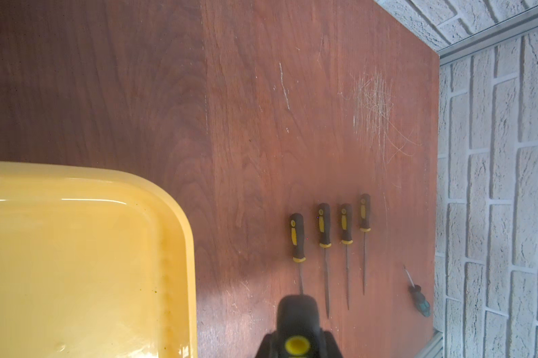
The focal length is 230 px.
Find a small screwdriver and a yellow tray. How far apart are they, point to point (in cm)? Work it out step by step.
Small screwdriver: pixel (346, 208), depth ~ 36.2 cm
Yellow tray: pixel (87, 323), depth ~ 18.5 cm
Gap in the image plane ~ 26.1 cm
Depth gap = 36.2 - 18.5 = 17.7 cm
Total distance = sqrt(gap in the image plane**2 + depth gap**2) = sqrt(26.1**2 + 17.7**2) = 31.5 cm
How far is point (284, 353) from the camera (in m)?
0.075
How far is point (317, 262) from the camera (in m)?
0.346
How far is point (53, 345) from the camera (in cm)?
17.4
